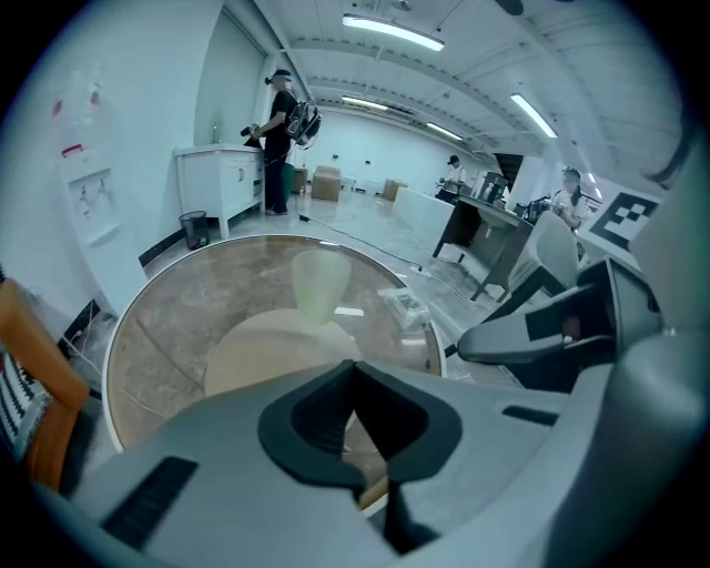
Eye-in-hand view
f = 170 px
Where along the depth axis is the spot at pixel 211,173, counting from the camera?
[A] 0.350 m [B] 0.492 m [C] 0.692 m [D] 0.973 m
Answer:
D
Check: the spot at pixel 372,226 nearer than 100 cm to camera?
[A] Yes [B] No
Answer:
B
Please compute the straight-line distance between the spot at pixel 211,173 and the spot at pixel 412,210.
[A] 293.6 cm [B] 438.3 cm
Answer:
A
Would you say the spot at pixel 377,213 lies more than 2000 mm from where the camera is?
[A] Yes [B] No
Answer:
A
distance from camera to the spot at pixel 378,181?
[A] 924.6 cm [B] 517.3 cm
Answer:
B
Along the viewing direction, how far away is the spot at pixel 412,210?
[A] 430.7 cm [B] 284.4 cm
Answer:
B
